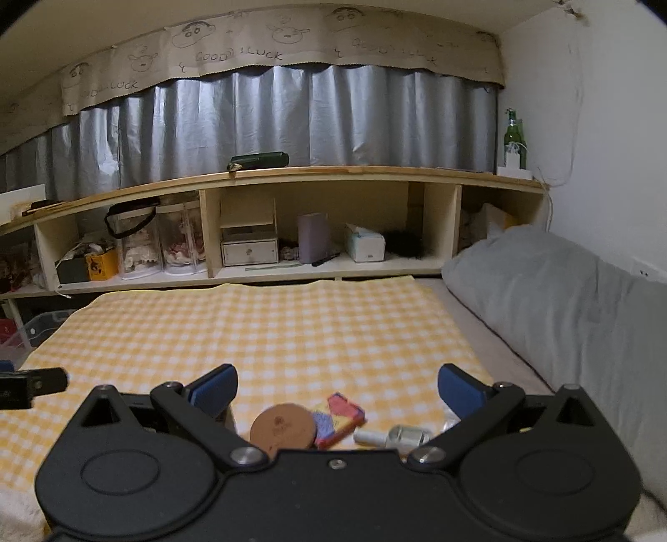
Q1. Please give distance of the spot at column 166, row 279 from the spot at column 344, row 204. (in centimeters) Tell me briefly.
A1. About 61.6cm.

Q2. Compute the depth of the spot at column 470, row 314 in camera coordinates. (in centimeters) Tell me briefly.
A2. Depth: 68.3cm.

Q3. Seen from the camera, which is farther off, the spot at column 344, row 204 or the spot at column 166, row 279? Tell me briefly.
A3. The spot at column 344, row 204 is the more distant one.

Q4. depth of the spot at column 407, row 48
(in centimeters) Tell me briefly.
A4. Around 85.6cm.

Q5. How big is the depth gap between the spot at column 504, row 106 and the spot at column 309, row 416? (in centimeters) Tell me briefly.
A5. Roughly 54.9cm.

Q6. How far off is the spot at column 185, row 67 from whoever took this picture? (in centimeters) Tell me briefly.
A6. The depth is 78.7cm.

